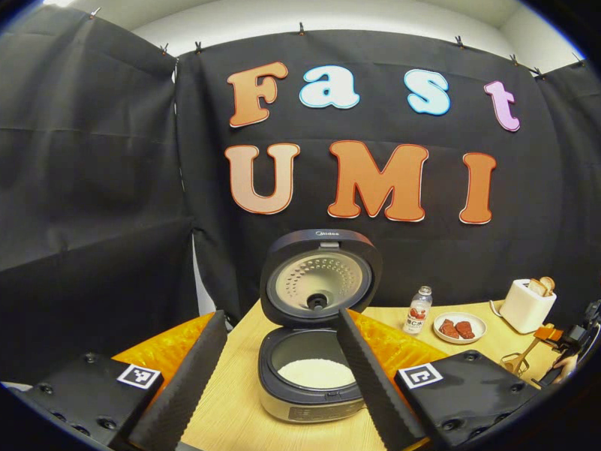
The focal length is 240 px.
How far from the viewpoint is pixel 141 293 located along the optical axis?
70.5 centimetres

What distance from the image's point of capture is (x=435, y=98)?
69.8cm

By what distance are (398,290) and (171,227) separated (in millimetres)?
956

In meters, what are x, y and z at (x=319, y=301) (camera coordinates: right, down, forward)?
(0.040, 0.175, 0.466)

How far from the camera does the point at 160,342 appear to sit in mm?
96

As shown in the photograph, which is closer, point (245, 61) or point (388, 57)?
point (388, 57)

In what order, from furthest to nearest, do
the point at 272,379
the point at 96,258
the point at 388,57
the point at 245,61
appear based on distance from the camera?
the point at 245,61, the point at 388,57, the point at 96,258, the point at 272,379

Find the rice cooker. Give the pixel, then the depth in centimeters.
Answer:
(311, 382), 43.4 centimeters

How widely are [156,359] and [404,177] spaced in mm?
869

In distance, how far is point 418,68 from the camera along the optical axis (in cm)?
68.4

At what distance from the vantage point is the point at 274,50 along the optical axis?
0.780m

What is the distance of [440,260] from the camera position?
813mm

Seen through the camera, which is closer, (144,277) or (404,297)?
(144,277)

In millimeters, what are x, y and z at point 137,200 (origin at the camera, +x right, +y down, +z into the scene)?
(-575, -93, 708)

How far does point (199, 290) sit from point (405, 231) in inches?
39.51

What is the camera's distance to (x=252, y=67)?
81.3 centimetres

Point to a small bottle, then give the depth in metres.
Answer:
(416, 311), 0.592 metres

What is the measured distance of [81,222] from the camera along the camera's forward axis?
466 millimetres

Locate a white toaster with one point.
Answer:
[527, 304]

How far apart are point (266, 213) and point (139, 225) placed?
49.2cm
